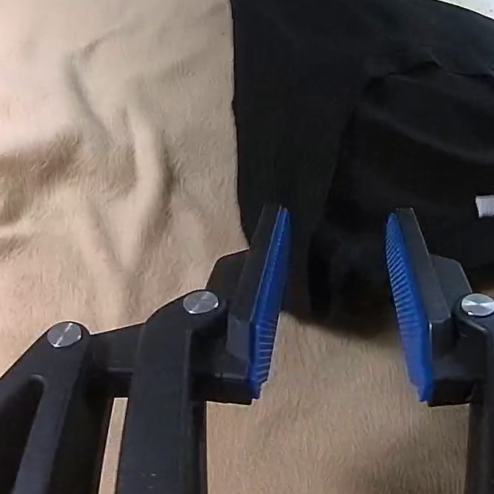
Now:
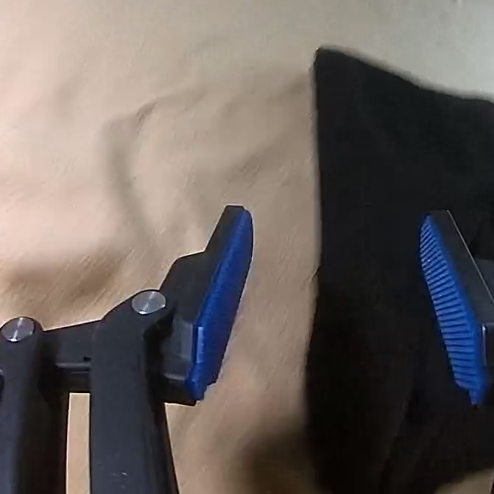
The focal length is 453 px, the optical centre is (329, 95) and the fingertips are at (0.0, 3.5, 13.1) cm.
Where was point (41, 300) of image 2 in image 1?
[20, 182]
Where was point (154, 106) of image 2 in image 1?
[100, 40]
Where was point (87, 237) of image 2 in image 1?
[52, 127]
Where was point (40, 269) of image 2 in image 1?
[17, 157]
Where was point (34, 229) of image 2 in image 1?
[11, 131]
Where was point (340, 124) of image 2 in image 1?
[254, 24]
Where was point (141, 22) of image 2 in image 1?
out of view
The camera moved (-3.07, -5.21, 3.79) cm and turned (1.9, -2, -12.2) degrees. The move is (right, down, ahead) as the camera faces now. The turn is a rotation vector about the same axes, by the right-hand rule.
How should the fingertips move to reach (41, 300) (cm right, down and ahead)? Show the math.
Same point in image 1: (20, 182)
Lens distortion: too large to triangulate
Depth by eye: about 11.1 cm
Right of the camera: about -9.1 cm
Down from the camera: about 6.5 cm
From the fingertips = (right, down, depth) - fingertips = (-9.1, 6.5, 11.1) - (0.0, 3.5, 13.1) = (-9.1, 3.0, -2.0) cm
Between the fingers? no
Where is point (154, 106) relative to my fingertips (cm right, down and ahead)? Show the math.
Same point in image 1: (100, 40)
Lens distortion: too large to triangulate
Depth by eye: about 18.6 cm
Right of the camera: about -7.6 cm
Down from the camera: about 0.5 cm
From the fingertips = (right, down, depth) - fingertips = (-7.6, 0.5, 18.6) - (0.0, 3.5, 13.1) = (-7.6, -3.0, 5.5) cm
Between the fingers? no
